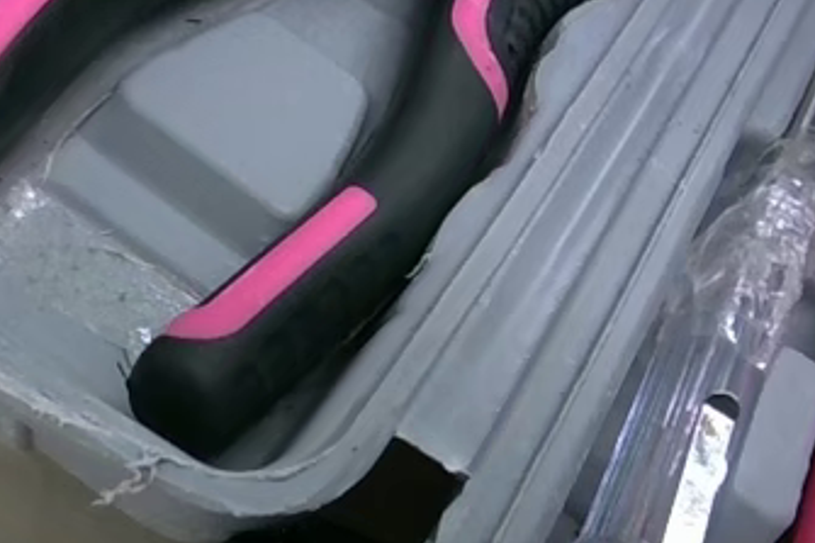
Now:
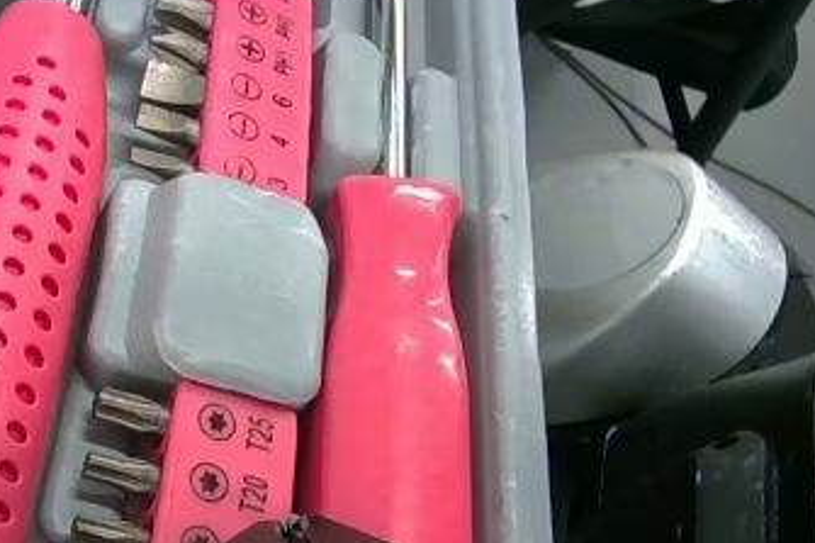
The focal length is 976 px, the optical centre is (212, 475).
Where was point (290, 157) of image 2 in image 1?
out of view
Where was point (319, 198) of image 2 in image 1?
out of view
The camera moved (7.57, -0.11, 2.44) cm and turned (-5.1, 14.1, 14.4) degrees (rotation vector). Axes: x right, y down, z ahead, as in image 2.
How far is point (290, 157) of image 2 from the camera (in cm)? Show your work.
Same point in image 1: out of view, so can't triangulate
Estimated depth ≈ 12.9 cm
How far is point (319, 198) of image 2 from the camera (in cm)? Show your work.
Same point in image 1: out of view, so can't triangulate
Estimated depth ≈ 13.7 cm
